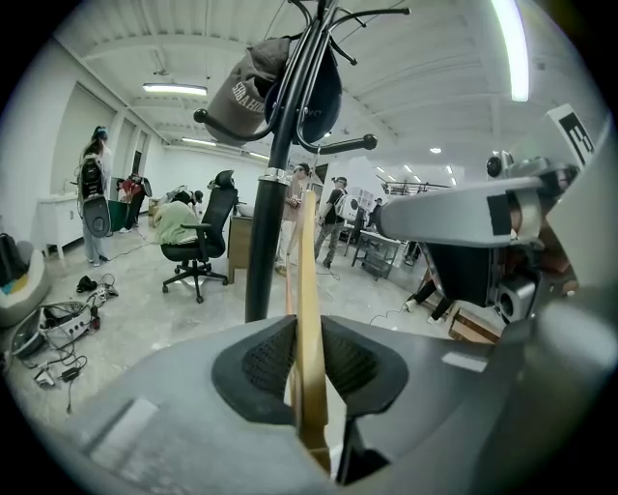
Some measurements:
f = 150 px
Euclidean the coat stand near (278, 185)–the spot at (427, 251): 21 cm
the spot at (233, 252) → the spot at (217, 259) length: 75 cm
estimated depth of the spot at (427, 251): 10 cm
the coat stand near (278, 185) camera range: 22 cm
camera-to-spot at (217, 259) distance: 193 cm
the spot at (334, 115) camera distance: 22 cm
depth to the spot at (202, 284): 136 cm
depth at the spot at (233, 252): 143 cm
